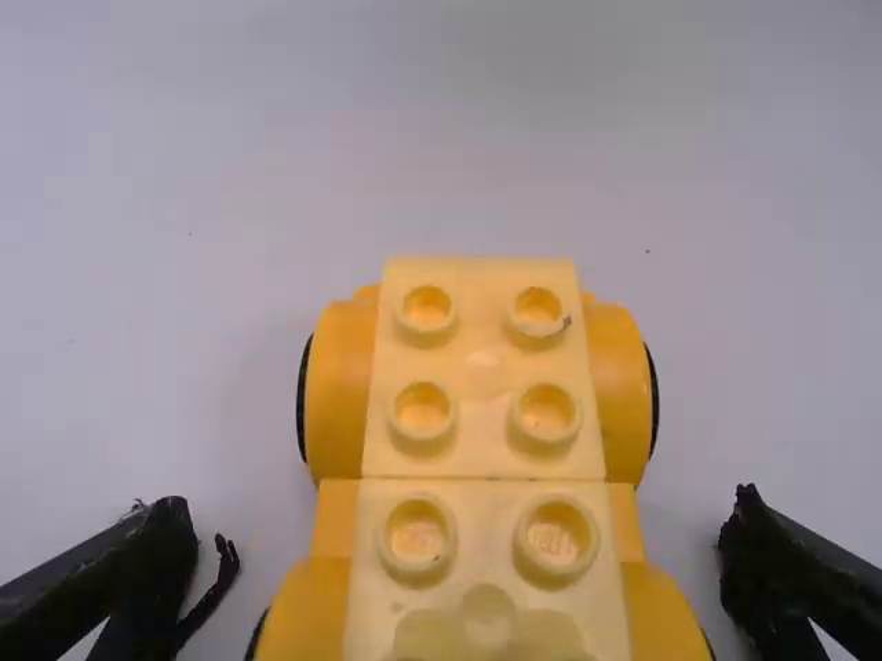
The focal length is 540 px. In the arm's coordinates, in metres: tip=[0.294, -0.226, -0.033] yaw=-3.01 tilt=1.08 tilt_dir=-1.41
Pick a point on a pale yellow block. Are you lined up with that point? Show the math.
Pale yellow block: at (458, 338)
Going straight down, the gripper lands at: (455, 530)
Gap right in the picture ≈ 0.002 m
Gap up in the picture ≈ 0.020 m
Picture right, in the arm's axes = (cos(yaw), sin(yaw)) = (cos(-3.01), sin(-3.01)) = (-0.991, -0.131)
Picture up, in the arm's axes = (-sin(yaw), cos(yaw)) = (0.131, -0.991)
Move = gap right * picture right + gap up * picture up = 0.002 * (-0.991, -0.131) + 0.020 * (0.131, -0.991) = (0.001, -0.020) m
New position = tip + move = (0.294, -0.226) + (0.001, -0.020) = (0.295, -0.246) m
Length of the move = sqrt(0.001^2 + (-0.020)^2) = 0.02002 m
Lined up (within 0.02 m)? 0.02002 >= 0.02, so no
